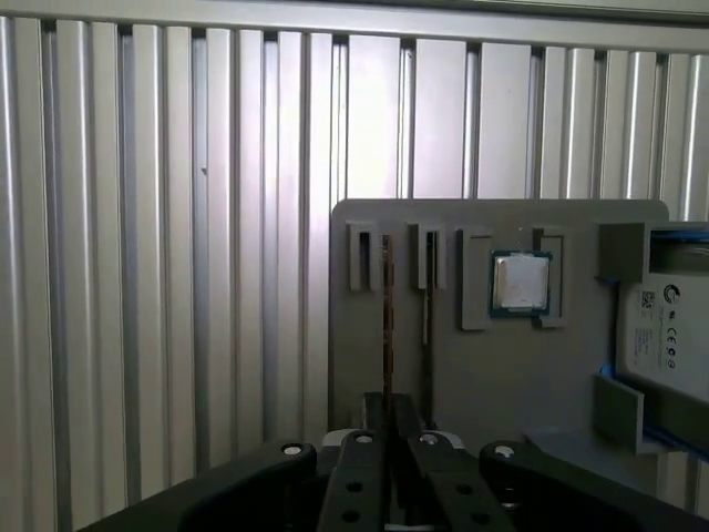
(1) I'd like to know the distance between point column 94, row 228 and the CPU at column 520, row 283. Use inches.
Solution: Approximately 9.5in.
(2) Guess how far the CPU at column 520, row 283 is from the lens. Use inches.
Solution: Looks like 9.7in.
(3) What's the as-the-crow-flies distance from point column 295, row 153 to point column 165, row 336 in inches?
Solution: Best guess: 5.1in.
